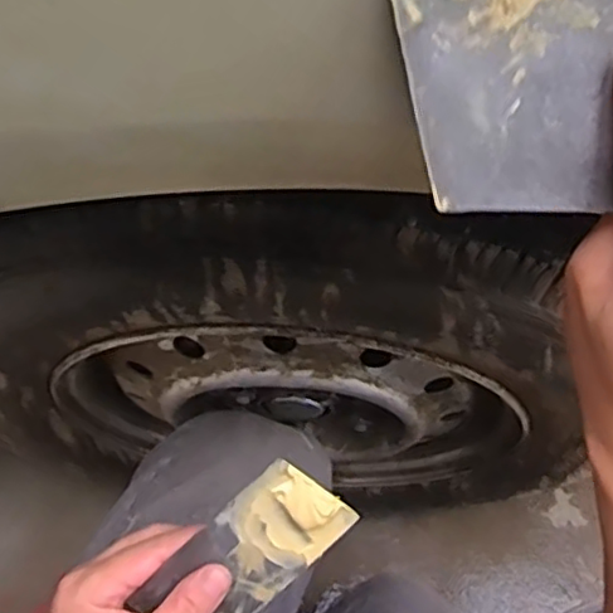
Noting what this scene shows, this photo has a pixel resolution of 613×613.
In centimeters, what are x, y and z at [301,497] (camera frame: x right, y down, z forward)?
(-0.2, 9.9, 38.9)

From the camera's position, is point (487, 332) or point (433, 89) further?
point (487, 332)

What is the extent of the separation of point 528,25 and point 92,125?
0.144m

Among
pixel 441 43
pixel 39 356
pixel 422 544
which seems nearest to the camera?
pixel 441 43

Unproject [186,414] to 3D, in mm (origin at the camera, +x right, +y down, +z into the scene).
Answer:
(-99, 91, 643)

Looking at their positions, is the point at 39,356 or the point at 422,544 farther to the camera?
the point at 422,544

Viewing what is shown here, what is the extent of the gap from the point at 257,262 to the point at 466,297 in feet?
0.370

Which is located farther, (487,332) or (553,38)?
(487,332)

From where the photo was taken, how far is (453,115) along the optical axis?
0.224 m

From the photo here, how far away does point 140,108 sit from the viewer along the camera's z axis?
0.253m

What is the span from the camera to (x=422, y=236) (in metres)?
0.375

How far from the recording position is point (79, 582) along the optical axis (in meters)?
0.378

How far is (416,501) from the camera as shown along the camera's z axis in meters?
0.793

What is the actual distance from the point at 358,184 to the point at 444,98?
60 millimetres

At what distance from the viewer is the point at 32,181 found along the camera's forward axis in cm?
28.7

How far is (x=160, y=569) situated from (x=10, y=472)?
0.579 meters

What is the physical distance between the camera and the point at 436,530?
88.3cm

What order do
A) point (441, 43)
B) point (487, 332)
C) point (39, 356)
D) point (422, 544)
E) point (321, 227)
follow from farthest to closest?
point (422, 544)
point (39, 356)
point (487, 332)
point (321, 227)
point (441, 43)

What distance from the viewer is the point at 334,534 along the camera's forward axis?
1.352 ft

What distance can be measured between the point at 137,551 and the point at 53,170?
0.199 m

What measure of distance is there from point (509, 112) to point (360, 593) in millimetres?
621

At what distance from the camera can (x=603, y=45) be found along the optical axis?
0.227m

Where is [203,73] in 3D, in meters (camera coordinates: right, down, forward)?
(-0.032, -0.074, 0.244)
